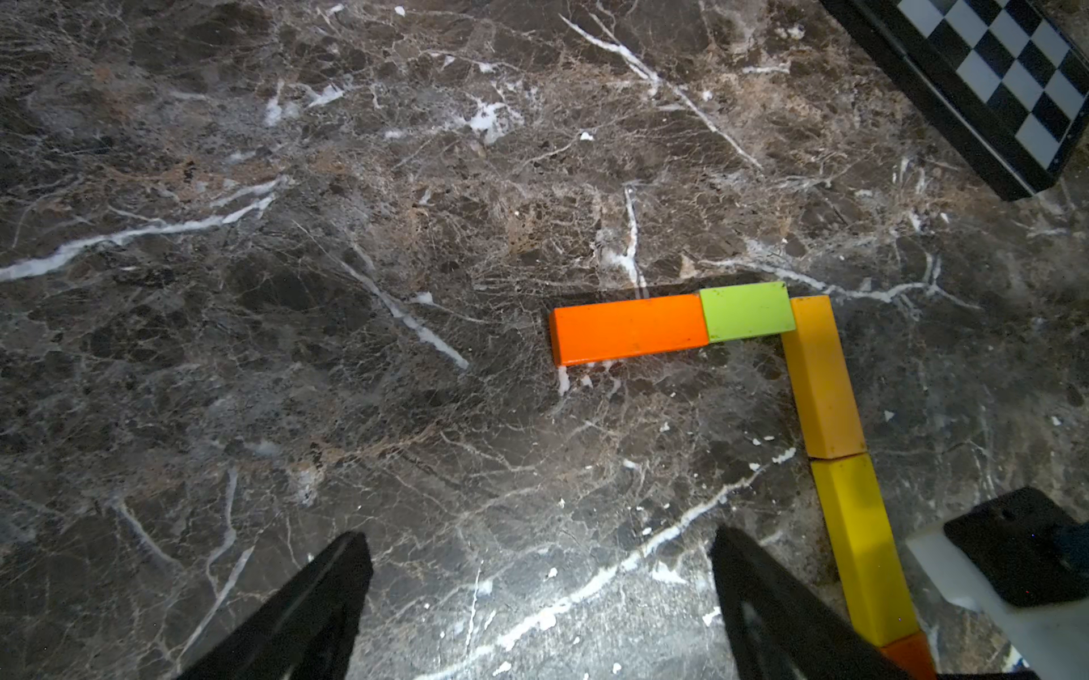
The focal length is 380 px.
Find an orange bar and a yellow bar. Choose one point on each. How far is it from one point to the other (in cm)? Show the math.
Orange bar: at (625, 329), depth ≈ 21.0 cm
Yellow bar: at (834, 435), depth ≈ 22.2 cm
Gap across the image ≈ 13.7 cm
Depth gap = 22.2 - 21.0 = 1.2 cm
Total distance = sqrt(gap across the image^2 + depth gap^2) = sqrt(13.7^2 + 1.2^2) = 13.8 cm
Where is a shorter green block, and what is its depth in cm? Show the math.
Location: (743, 310)
Edge pixels: (744, 285), (751, 336)
Size in the image = sqrt((751 - 744)^2 + (336 - 285)^2) = 51 px
Actual size ≈ 2.9 cm
Depth = focal length * actual size / size in the image = 380 * 2.9 / 51 = 21.6 cm
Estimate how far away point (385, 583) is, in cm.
17.8
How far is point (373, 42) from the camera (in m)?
0.228
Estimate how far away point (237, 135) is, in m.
0.203
